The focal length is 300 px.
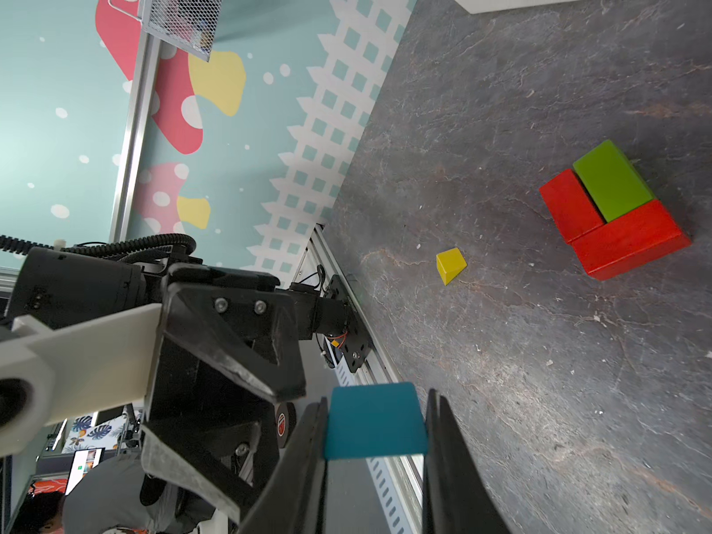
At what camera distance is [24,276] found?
0.574 feet

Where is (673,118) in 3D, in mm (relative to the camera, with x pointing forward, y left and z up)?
(228, -252, 110)

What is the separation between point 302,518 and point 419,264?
1.314ft

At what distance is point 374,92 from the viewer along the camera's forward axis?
0.69 metres

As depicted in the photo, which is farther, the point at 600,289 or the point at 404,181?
the point at 404,181

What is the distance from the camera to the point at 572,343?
26.1 centimetres

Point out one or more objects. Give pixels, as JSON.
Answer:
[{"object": "lit screen", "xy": [85, 464]}, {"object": "small round red emblem", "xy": [282, 422]}]

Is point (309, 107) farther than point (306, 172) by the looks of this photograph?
No

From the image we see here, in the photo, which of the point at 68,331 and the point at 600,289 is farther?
the point at 600,289

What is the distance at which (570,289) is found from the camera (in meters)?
0.27

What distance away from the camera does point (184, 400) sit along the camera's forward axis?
165 millimetres

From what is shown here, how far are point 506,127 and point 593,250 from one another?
19.2cm

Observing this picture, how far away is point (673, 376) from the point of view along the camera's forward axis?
0.679 feet

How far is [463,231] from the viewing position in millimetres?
386

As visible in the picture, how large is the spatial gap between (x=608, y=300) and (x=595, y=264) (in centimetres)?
3.8

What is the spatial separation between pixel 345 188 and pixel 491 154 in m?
0.39

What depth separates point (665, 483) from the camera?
0.20 metres

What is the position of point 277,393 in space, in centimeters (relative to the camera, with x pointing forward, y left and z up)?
(12.6, 3.2, -4.9)
